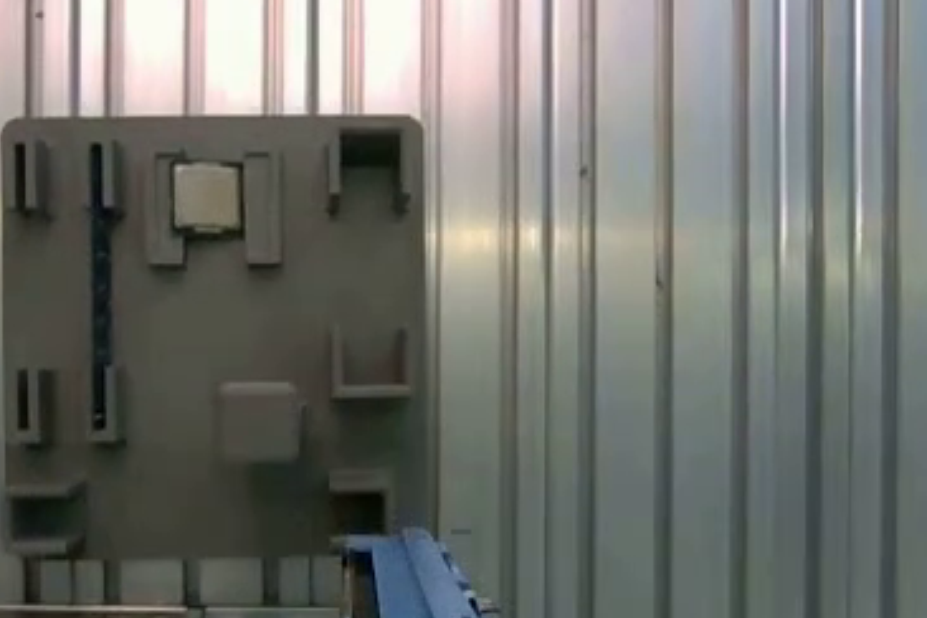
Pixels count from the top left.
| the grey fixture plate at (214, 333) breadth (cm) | 20.5 |
